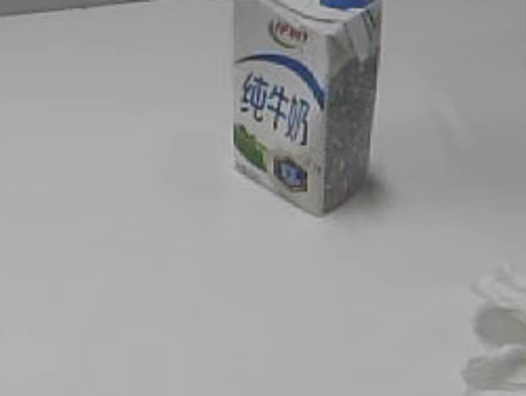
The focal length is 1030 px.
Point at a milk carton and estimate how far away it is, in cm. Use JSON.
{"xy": [306, 30], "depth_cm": 44.9}
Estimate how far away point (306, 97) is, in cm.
47.1
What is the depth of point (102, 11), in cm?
67.5
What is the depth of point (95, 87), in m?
0.61
